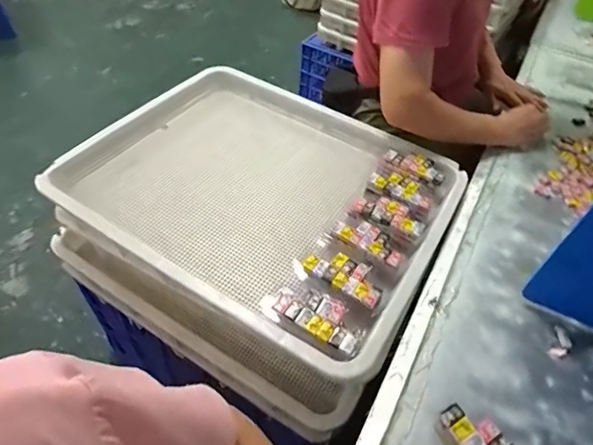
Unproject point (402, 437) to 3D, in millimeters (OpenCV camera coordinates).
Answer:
(125, 251, 499)

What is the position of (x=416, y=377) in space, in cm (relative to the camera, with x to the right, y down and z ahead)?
(15.6, 20.0, 54.6)

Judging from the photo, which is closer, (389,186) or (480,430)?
(480,430)

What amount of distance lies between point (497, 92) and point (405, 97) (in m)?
0.389

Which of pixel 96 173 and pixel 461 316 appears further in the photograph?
pixel 96 173

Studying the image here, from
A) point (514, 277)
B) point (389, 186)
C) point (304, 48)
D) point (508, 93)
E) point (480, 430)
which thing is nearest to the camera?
point (480, 430)

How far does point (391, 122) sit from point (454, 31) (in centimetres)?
23.5

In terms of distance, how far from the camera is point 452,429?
480mm

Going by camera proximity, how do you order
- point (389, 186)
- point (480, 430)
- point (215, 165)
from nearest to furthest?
1. point (480, 430)
2. point (389, 186)
3. point (215, 165)

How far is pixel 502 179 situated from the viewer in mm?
802

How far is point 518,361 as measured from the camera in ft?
1.832

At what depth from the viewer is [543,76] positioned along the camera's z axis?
1073 millimetres

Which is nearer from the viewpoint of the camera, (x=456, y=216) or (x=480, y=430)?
(x=480, y=430)

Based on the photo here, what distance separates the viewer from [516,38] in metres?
1.790

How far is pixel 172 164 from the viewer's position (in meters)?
0.854

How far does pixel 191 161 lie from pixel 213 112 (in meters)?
0.129

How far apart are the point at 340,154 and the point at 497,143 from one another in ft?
1.088

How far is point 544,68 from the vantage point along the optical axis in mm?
1118

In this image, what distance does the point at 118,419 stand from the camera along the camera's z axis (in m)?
0.240

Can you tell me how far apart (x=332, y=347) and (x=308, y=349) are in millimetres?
30

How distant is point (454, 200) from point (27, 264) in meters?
1.432

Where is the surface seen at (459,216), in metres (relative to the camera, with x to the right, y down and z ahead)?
(0.289, -0.012, 0.725)

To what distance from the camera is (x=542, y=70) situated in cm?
110.3
